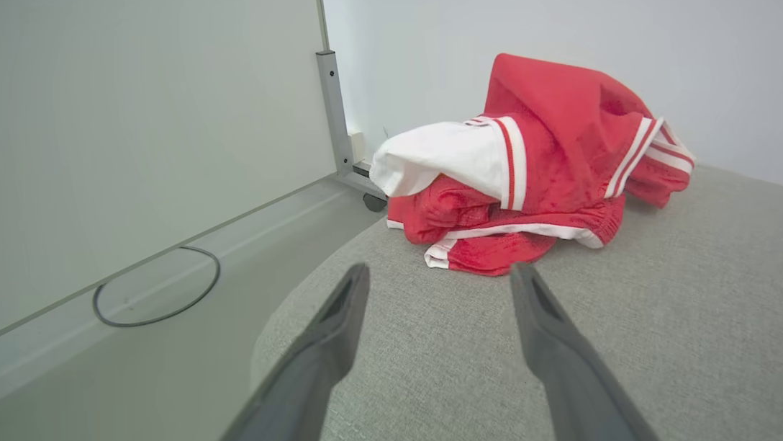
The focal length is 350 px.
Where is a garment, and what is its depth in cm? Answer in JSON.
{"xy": [542, 169], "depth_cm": 23.9}
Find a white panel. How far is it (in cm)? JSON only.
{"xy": [138, 99], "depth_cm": 55.2}
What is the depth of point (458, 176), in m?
0.24
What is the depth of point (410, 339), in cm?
22.5
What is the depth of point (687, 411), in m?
0.18
